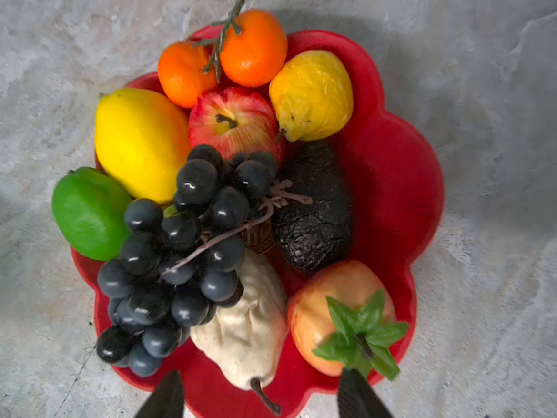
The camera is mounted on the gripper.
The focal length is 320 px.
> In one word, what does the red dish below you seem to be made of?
Plastic
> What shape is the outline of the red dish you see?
Scalloped, like a flower
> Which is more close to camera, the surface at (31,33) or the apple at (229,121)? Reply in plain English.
Of the apple at (229,121) and the surface at (31,33), the one nearer the lens is the apple at (229,121).
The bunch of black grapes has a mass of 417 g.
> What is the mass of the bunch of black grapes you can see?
417 g
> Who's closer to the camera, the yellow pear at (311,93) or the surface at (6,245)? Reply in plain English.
Measured from the camera, the closer of the yellow pear at (311,93) and the surface at (6,245) is the yellow pear at (311,93).
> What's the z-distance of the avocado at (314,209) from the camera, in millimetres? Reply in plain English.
The estimated depth of the avocado at (314,209) from the camera is 194 mm.
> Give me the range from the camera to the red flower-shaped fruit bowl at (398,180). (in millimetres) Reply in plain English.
From where the picture was taken, the red flower-shaped fruit bowl at (398,180) is about 202 mm away.
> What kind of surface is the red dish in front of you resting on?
A grey, concrete-like surface
